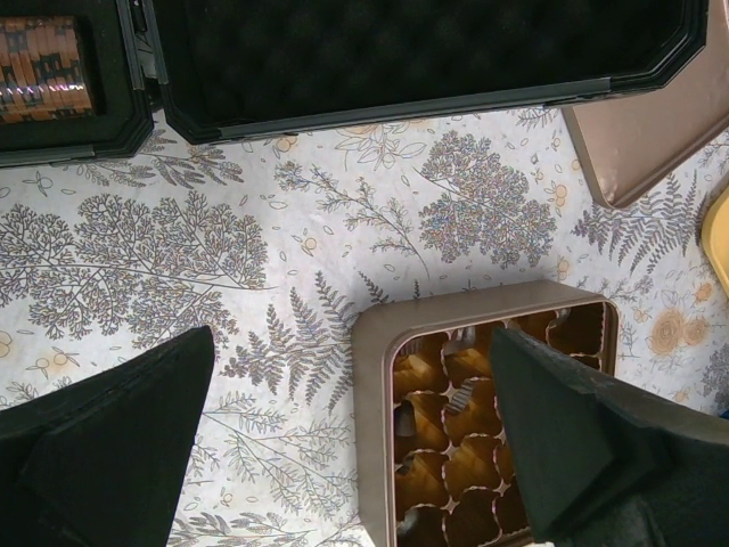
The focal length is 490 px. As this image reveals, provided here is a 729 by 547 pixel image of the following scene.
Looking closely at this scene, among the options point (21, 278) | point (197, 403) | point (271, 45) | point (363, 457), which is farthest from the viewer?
point (363, 457)

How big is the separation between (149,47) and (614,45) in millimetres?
188

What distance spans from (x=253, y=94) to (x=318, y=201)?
0.310 ft

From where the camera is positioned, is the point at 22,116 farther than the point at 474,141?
No

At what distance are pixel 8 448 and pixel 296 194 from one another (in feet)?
0.83

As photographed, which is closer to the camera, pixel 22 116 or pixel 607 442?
pixel 607 442

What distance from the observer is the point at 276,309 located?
0.31 meters

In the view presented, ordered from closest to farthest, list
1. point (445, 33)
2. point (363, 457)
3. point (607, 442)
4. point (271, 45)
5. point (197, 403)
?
point (607, 442)
point (197, 403)
point (445, 33)
point (271, 45)
point (363, 457)

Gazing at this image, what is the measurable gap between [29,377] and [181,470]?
200 millimetres

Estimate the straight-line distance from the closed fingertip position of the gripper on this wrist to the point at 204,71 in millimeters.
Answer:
155

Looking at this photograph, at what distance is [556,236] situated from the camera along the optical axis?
38.7 centimetres

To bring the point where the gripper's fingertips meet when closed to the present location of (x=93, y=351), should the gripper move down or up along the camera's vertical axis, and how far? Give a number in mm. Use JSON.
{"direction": "down", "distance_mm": 24}

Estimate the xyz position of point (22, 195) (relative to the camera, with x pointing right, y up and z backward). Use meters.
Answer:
(-0.177, 0.040, -0.249)

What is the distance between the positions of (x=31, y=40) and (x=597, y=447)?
0.23 meters

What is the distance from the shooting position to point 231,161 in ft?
0.94

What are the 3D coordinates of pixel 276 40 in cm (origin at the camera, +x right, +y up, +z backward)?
(-3.9, 10.4, -21.8)

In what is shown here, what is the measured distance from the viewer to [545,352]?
116 mm

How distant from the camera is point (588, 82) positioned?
171 mm

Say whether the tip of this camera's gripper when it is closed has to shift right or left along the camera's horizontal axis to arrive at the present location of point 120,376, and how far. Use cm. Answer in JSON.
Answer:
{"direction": "left", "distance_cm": 4.6}

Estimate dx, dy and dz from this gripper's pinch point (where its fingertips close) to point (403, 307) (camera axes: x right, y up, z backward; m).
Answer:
(0.030, -0.002, -0.183)

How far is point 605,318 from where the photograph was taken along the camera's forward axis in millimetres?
349

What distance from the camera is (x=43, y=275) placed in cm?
26.0

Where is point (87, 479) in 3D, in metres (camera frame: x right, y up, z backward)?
(-0.046, -0.034, -0.079)

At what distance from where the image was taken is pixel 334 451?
13.73 inches

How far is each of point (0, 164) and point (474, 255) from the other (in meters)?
0.28

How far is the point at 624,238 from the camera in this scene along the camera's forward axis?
16.37 inches

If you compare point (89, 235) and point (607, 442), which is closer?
point (607, 442)
